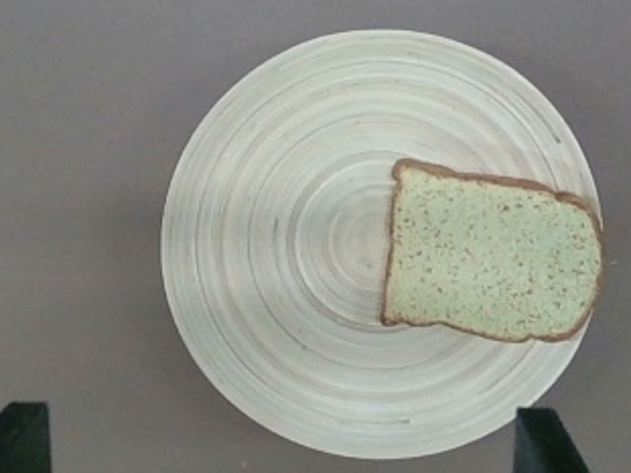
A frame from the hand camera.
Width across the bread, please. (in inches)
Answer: That'd be about 5.4 in.
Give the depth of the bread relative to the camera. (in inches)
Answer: Depth: 20.4 in.
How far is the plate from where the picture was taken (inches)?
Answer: 21.5 in, roughly.
